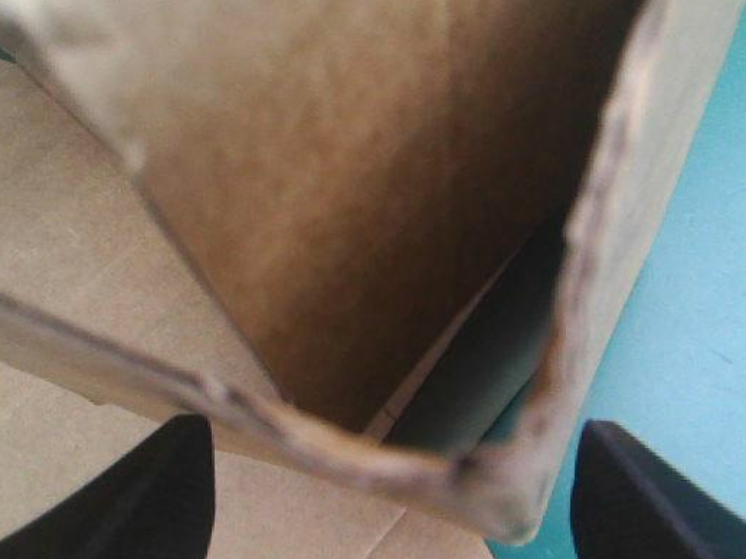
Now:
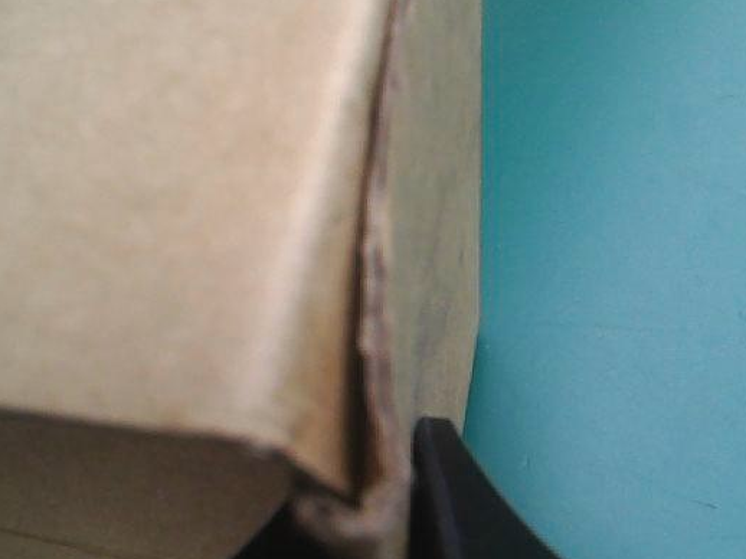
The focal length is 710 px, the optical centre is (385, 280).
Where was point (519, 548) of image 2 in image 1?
on the gripper
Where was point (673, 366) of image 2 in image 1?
[735, 216]
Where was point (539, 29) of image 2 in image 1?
out of view
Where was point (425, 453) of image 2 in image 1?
on the gripper
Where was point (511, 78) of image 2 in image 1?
out of view
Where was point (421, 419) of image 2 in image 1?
on the gripper
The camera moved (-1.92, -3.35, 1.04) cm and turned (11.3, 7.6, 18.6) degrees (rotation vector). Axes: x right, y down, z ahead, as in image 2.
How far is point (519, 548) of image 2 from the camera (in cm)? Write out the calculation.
Same point in image 1: it moves with the camera, so can't triangulate
Depth: about 8.0 cm
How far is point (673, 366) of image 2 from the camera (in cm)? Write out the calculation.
Same point in image 1: (735, 216)
Lens distortion: small
With the camera's turn undone = (735, 216) rotated by (-11.3, -7.6, -18.6) degrees = (609, 267)
Parallax in y = 267 - 366 = -99 px
Pixels from centre = 267 - 280 = -13 px
Depth = (focal length * move down - pixels from centre * move ahead) / parallax = (710 * (-3.35) - (-13) * 1.04) / (-99) = (-2378.5 - (-13.52)) / (-99) = -2364.98 / (-99) = 23.9 cm
